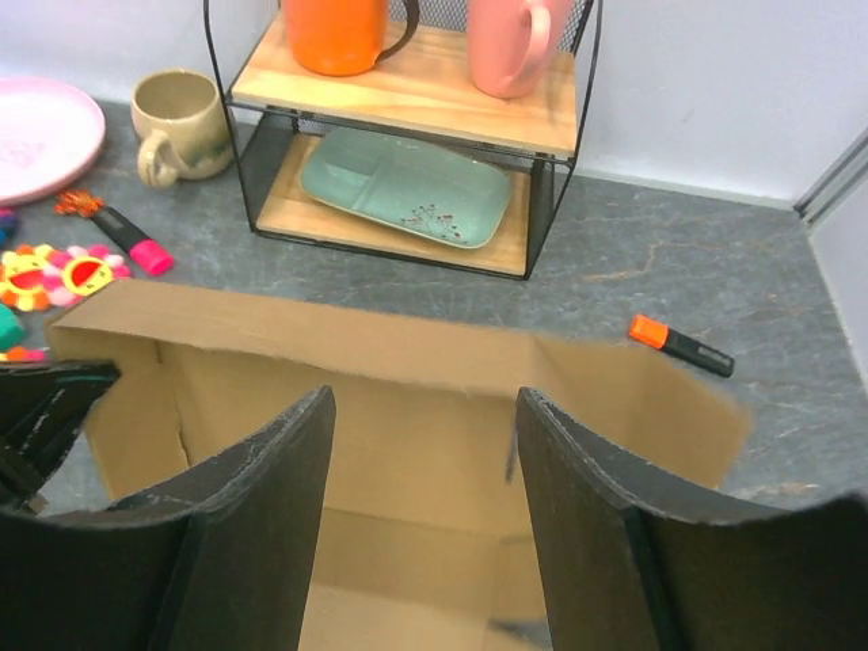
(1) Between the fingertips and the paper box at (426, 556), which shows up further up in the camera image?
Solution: The fingertips.
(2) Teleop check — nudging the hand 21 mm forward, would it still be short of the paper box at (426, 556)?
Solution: Yes.
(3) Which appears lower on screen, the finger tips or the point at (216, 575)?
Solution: The point at (216, 575).
